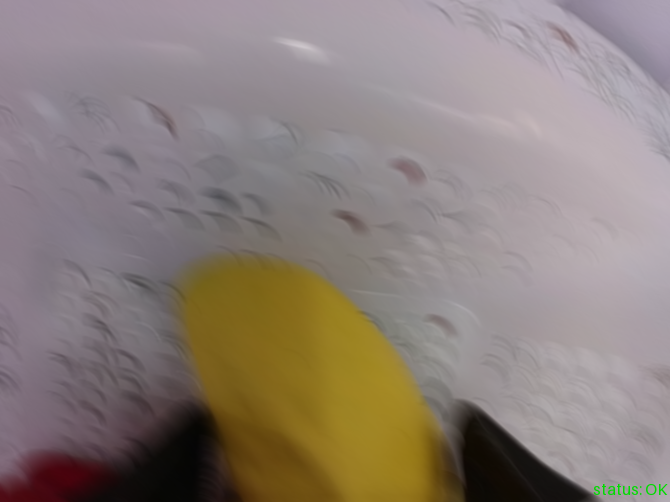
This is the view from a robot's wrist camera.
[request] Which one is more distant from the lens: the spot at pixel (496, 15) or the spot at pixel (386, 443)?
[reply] The spot at pixel (496, 15)
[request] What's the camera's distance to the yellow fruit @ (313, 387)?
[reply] Roughly 8.9 cm
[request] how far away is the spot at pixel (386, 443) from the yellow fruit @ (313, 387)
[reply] Roughly 2.5 cm
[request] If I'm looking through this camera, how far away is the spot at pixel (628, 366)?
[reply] Roughly 8.5 cm
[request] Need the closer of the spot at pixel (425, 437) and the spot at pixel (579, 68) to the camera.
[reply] The spot at pixel (425, 437)
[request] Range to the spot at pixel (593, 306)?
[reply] Roughly 9.8 cm
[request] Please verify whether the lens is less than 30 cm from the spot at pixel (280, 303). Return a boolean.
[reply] True
